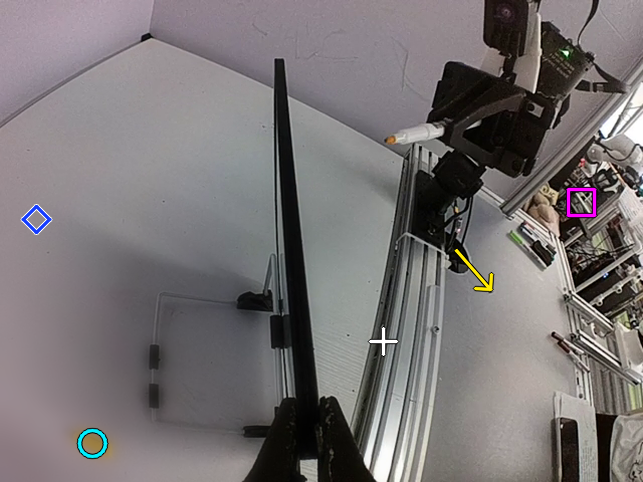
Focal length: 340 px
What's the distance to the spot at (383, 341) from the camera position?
0.455 m

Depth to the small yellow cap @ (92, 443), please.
0.247 m

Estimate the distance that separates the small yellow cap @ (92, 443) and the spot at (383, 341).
0.384 m

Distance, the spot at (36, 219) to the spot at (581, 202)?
4.365 m

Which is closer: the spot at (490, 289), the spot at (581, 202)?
the spot at (490, 289)

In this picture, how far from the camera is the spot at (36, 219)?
0.355 m

